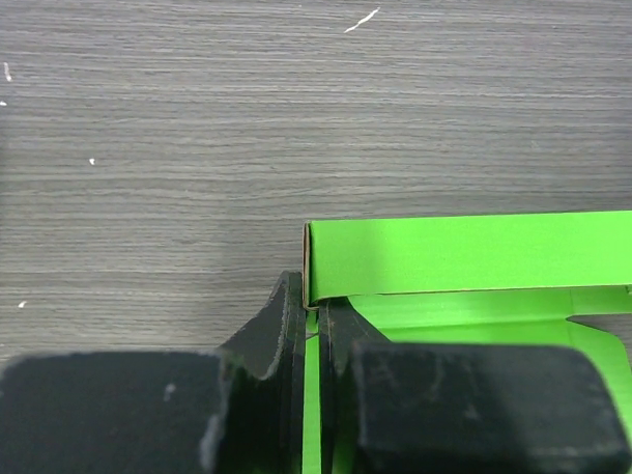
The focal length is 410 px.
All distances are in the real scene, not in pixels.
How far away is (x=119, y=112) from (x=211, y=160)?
0.175ft

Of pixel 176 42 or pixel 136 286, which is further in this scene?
pixel 176 42

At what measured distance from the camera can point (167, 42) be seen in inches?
8.37

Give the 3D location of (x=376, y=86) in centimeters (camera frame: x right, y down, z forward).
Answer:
(3.2, -7.9, 21.2)

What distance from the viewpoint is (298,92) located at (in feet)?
0.687

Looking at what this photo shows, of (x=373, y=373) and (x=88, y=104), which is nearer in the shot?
(x=373, y=373)

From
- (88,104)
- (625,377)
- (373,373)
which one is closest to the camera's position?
(373,373)

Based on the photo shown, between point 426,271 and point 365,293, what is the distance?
0.018 metres

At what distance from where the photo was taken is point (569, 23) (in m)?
0.226

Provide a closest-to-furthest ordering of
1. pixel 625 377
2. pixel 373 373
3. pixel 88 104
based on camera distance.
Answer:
pixel 373 373 → pixel 625 377 → pixel 88 104

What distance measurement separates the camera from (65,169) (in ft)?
0.641

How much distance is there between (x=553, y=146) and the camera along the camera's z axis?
0.209 meters

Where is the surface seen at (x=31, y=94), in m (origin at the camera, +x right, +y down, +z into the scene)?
(-0.142, -0.071, 0.203)

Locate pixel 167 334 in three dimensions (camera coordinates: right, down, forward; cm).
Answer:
(-6.6, 4.3, 18.1)

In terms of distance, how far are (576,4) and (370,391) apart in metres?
0.285

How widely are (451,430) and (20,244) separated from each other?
0.705 feet

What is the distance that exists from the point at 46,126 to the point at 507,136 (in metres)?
0.233

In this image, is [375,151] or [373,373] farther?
[375,151]

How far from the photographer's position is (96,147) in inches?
7.81

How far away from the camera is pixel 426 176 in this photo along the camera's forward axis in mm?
202

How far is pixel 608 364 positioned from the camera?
0.183 m

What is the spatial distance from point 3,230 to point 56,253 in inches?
1.08

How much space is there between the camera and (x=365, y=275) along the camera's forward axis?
0.358 feet
